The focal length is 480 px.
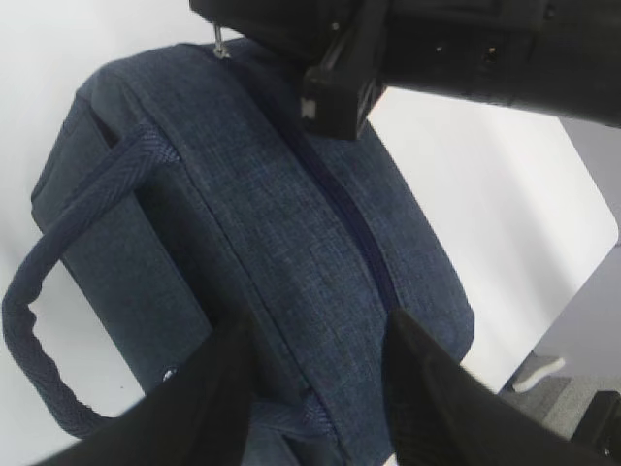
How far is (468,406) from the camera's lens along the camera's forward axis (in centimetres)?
7.8

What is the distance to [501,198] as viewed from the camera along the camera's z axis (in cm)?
56.7

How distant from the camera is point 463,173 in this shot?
54.4cm

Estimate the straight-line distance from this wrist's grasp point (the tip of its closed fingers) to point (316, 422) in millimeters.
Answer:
60

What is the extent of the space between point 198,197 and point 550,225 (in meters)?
0.553

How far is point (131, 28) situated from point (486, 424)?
39.4 centimetres

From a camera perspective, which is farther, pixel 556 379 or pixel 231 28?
pixel 556 379

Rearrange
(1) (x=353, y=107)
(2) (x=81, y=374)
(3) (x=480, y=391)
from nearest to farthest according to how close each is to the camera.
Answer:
(3) (x=480, y=391) < (1) (x=353, y=107) < (2) (x=81, y=374)

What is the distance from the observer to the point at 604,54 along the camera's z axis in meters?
0.163

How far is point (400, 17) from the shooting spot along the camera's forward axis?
0.560 ft

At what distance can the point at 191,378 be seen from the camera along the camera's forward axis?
8.6cm

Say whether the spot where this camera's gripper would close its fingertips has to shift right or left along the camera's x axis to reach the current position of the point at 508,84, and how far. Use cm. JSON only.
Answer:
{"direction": "right", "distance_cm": 7.1}

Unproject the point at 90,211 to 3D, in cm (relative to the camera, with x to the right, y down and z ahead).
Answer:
(-7.8, -0.2, 17.1)

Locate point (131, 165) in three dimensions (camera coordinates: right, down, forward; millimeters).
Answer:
(-63, -18, 170)

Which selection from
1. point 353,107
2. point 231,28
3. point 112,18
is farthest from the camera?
point 112,18

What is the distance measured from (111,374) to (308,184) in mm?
207

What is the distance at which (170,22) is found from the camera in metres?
0.398

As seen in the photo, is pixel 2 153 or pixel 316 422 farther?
pixel 2 153

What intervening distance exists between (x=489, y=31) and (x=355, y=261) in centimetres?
9.6

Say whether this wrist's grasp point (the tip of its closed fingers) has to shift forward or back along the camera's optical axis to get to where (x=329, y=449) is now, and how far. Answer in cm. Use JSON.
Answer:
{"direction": "forward", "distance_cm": 5.2}

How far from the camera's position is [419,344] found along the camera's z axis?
0.324ft

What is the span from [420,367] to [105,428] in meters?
0.054

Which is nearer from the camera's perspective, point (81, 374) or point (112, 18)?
point (81, 374)

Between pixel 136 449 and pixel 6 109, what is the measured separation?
1.073 feet

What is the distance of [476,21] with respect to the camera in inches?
6.52

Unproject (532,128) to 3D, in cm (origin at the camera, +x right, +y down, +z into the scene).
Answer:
(29.6, -11.8, 64.4)

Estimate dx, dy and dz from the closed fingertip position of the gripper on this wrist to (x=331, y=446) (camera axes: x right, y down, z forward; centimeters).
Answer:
(0.5, 4.6, 5.1)
